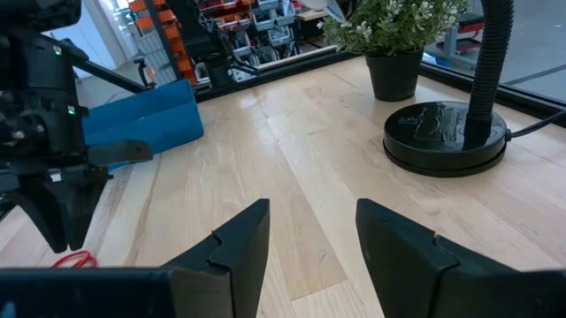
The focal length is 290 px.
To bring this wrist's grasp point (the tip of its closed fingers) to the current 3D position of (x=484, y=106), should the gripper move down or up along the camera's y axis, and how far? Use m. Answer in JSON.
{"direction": "up", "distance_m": 0.073}

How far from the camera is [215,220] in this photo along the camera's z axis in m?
0.315

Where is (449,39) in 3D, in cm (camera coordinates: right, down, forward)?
(154.3, -113.6, 265.2)

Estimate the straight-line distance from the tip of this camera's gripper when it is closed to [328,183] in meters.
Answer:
0.219

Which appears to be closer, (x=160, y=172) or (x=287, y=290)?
(x=287, y=290)

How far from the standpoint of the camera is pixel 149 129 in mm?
461

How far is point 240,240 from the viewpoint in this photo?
71 millimetres

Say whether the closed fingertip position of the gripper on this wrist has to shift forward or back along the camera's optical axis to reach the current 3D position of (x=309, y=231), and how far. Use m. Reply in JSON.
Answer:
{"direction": "forward", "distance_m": 0.162}

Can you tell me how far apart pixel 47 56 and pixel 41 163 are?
100mm

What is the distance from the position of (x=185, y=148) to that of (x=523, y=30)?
158.75 inches

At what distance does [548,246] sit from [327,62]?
0.584 meters

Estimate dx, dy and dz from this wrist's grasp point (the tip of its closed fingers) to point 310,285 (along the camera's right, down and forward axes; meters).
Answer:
(0.010, 0.080, 0.115)

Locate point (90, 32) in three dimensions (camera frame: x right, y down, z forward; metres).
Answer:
(-3.019, -1.999, 4.405)

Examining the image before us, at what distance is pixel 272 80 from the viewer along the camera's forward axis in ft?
2.272

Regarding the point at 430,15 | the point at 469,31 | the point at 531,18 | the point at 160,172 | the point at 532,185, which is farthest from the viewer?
the point at 531,18

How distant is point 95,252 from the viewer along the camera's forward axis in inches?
12.32

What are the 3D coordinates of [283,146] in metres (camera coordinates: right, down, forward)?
(-0.002, -0.021, 0.419)

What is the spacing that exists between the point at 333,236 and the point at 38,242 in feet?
1.182

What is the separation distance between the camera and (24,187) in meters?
0.260

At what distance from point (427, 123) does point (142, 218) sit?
14.01 inches

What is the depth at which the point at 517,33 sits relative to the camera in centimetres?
303.4

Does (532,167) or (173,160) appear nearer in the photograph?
(532,167)

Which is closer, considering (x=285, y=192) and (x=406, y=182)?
(x=406, y=182)

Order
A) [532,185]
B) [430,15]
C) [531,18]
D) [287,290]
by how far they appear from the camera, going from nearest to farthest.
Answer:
[287,290]
[532,185]
[430,15]
[531,18]

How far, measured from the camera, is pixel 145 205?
36.7 centimetres

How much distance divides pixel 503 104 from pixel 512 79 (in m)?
2.447

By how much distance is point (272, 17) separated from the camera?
202.7 centimetres
